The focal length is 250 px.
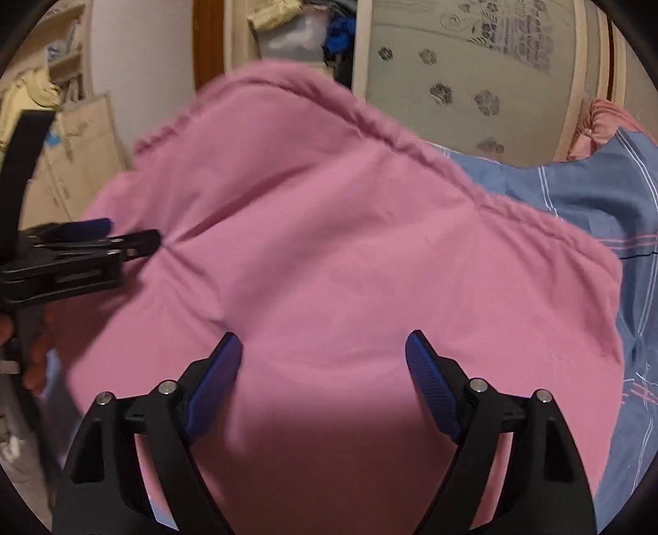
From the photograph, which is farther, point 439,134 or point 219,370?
point 439,134

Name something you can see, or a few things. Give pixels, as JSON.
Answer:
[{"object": "pink garment", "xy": [350, 255]}, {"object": "bedsheet", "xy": [596, 198]}]

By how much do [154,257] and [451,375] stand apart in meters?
0.194

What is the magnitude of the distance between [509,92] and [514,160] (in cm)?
25.4

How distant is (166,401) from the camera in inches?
2.35

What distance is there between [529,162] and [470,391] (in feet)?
3.225

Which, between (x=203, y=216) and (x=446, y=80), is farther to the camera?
(x=446, y=80)

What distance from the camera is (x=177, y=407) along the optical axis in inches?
2.41

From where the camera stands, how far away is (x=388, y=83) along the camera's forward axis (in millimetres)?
694

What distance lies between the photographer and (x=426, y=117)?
28.53 inches

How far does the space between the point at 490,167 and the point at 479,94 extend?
32.1 centimetres

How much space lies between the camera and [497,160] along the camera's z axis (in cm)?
69.5

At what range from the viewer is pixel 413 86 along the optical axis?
26.16 inches

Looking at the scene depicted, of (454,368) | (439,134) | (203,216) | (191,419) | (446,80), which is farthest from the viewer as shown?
(439,134)

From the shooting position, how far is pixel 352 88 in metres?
0.748

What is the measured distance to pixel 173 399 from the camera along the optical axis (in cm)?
6.2

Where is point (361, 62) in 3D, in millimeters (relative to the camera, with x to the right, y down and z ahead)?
(125, -715, 661)

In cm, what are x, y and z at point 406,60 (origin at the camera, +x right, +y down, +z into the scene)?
(27.3, -69.9, 60.7)
